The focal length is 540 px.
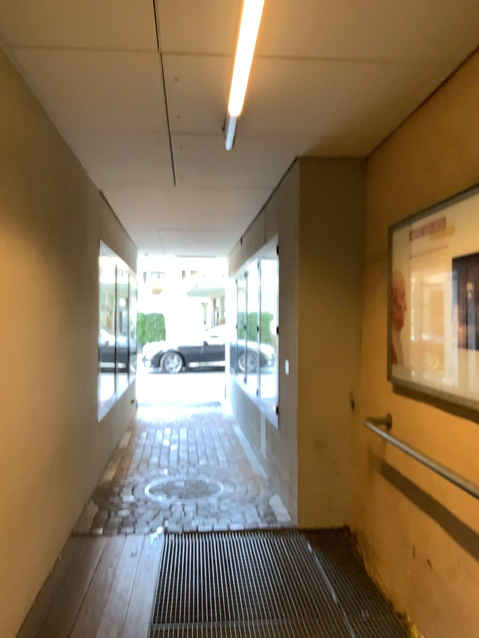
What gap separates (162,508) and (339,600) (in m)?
1.70

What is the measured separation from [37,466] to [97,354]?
1.90 meters

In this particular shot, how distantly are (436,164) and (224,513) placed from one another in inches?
110

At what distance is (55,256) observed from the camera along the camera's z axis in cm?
306

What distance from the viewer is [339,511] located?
3736mm

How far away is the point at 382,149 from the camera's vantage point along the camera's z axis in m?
3.45

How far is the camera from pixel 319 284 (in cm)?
374

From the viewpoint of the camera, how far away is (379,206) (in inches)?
138

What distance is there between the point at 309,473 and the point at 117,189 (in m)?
2.77

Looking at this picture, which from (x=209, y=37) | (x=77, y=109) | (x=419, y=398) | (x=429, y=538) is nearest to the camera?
(x=209, y=37)

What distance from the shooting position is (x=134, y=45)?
219 centimetres

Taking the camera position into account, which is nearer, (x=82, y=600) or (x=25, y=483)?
(x=25, y=483)

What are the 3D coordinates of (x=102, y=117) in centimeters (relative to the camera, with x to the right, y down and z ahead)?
(-76, -111, 296)

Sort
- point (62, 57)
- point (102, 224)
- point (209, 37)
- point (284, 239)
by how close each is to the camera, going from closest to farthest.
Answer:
1. point (209, 37)
2. point (62, 57)
3. point (284, 239)
4. point (102, 224)

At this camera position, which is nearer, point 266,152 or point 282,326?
point 266,152

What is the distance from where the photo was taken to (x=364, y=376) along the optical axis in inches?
144

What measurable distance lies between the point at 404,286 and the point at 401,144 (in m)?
0.86

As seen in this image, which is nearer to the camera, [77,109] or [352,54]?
[352,54]

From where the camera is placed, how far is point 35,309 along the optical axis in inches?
104

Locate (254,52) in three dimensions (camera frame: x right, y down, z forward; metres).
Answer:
(0.06, -1.10, 2.22)

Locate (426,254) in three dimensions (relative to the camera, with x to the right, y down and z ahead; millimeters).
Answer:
(901, -305, 2592)

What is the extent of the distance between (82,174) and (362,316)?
2258 mm

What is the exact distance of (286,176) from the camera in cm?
399
